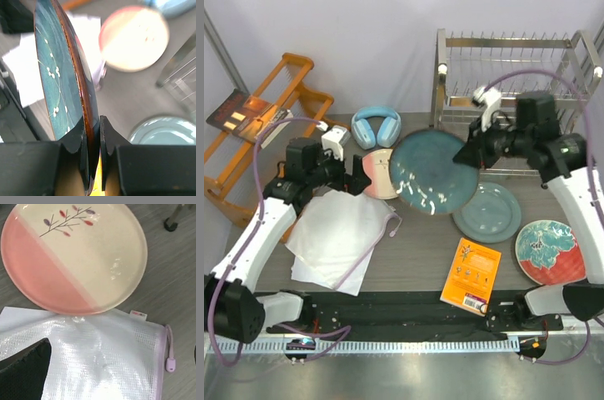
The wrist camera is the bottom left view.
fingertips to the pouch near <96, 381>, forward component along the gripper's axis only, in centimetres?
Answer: 6.3 centimetres
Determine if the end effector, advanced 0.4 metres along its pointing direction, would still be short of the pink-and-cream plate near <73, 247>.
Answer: Nope
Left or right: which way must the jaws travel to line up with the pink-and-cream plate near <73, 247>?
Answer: Left
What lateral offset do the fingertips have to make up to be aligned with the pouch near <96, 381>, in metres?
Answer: 0.044 metres to the left
